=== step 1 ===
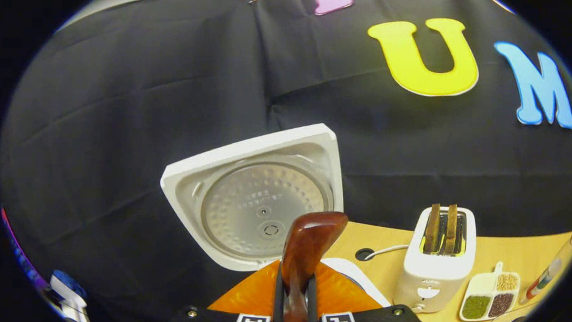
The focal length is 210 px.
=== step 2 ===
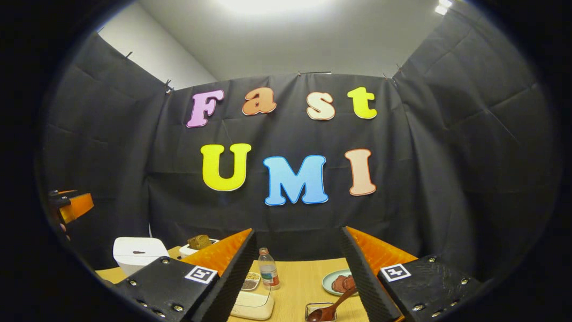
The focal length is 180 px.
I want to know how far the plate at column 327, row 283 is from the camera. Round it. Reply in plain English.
It's about 48 centimetres away.

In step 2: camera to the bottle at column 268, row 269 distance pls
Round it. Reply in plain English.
It's 47 centimetres away.

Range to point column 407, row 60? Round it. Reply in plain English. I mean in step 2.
Around 80 centimetres.

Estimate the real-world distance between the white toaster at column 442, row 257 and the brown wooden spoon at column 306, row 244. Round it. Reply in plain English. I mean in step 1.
About 28 centimetres, straight-line.

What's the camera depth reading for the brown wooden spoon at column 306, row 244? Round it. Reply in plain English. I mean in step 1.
Roughly 9 centimetres.

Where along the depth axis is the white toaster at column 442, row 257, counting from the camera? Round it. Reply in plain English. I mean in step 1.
I'd say 20 centimetres.

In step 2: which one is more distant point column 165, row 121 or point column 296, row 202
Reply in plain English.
Point column 165, row 121, by depth.

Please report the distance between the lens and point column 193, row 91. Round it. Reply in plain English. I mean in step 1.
I'd say 67 centimetres.

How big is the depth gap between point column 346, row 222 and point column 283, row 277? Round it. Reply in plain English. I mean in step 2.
Estimated 28 centimetres.

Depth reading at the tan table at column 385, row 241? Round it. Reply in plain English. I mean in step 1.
I'd say 47 centimetres.

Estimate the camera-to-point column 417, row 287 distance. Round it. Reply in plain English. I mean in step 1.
Roughly 20 centimetres.

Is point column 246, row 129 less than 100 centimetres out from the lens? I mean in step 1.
yes

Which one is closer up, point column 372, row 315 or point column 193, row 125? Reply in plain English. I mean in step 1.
The nearer one is point column 372, row 315.

